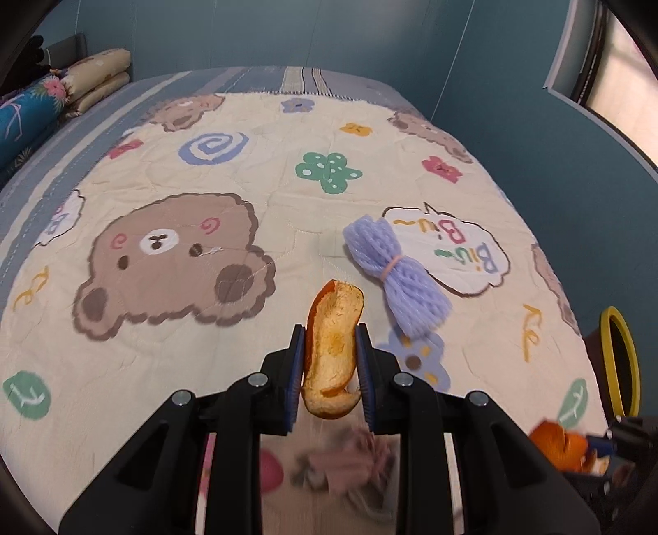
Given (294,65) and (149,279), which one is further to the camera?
(294,65)

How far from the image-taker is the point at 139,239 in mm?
224

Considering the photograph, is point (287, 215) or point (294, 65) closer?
point (287, 215)

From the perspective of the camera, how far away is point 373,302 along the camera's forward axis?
0.235m

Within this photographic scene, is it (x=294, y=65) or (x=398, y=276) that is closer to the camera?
(x=398, y=276)

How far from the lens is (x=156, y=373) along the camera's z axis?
0.155 meters

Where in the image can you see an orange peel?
(564, 449)

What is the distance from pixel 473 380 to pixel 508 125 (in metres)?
1.116

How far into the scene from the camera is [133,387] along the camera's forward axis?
0.140 m

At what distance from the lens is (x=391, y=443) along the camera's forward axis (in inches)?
5.37

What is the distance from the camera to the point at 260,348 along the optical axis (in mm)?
189

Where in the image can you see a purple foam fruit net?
[397, 272]

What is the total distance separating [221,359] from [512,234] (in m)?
0.441

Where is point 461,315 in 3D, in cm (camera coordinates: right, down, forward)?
(13.8, 5.1, 23.8)

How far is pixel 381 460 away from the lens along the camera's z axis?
130 mm

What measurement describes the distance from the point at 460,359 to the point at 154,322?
28.4 cm

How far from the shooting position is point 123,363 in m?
0.148

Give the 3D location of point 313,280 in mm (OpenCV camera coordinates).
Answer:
(-15, 13, 238)

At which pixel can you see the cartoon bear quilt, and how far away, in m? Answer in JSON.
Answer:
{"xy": [185, 371], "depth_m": 0.163}

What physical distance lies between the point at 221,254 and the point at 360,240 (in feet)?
0.450

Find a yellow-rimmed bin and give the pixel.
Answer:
(619, 358)
